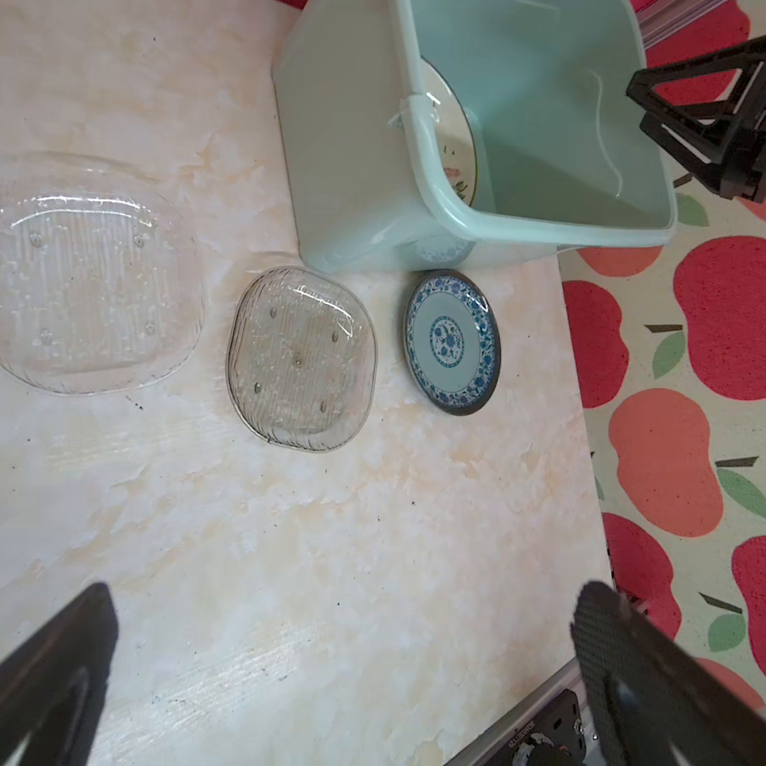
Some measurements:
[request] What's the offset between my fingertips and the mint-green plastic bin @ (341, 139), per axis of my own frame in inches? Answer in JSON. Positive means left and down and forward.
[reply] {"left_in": 0.0, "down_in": -2.0, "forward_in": 12.7}
